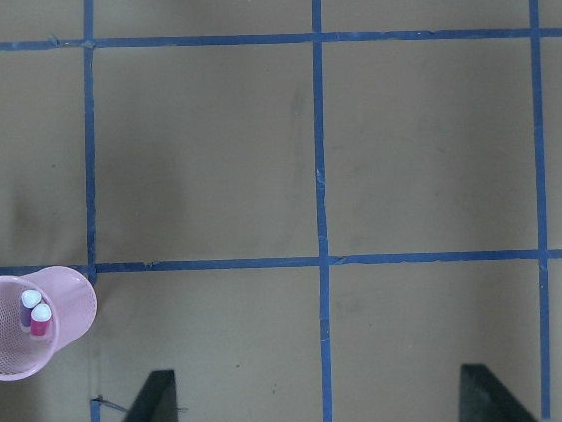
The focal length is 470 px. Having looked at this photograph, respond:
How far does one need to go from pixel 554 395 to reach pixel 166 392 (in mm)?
505

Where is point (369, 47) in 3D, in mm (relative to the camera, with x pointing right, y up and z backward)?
(92, 170, -484)

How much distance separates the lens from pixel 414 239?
0.49m

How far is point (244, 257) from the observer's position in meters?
0.48

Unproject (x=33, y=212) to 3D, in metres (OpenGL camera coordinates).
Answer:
(-0.255, -0.001, -0.479)

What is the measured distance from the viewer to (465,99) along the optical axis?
1.597ft

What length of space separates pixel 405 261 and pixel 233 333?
194 millimetres

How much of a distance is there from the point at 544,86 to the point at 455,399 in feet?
1.12

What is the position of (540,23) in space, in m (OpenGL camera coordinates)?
(0.272, 0.197, -0.487)

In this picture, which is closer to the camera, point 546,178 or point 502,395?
point 502,395

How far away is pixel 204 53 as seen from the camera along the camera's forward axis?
0.48 meters

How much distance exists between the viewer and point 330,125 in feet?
1.59

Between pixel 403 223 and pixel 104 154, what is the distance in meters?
0.32

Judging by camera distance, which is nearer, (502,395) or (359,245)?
(502,395)

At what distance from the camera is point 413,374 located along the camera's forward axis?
49.0 cm

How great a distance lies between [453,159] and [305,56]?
0.19 metres

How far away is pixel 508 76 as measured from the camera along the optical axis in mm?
487

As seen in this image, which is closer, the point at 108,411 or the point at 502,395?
the point at 502,395

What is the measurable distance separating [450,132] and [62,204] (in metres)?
0.41

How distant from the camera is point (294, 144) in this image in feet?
1.59

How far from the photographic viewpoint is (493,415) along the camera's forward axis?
0.400 ft
